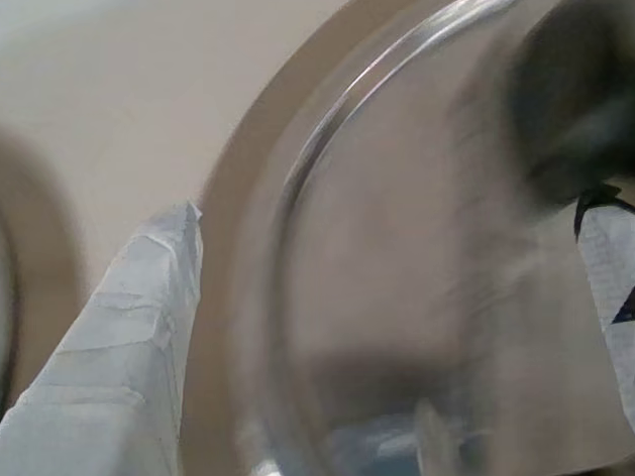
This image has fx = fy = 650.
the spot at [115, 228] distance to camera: 10.8 in
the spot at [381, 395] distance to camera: 7.8 in
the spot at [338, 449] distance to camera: 7.6 in
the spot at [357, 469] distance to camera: 7.4 in
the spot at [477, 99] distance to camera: 9.1 in
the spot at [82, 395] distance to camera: 3.1 in
